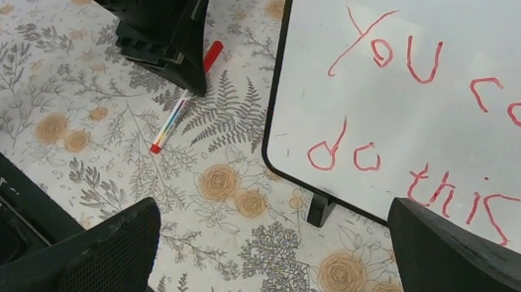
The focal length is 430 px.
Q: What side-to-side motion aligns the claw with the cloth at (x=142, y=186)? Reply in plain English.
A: For the fingers to line up with the cloth at (x=142, y=186), the hand should shift 13.7 cm left.
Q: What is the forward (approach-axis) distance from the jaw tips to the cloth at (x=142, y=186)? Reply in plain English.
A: Counting only the direction the gripper points, the cloth at (x=142, y=186) is ahead of the jaw tips by 17.2 cm.
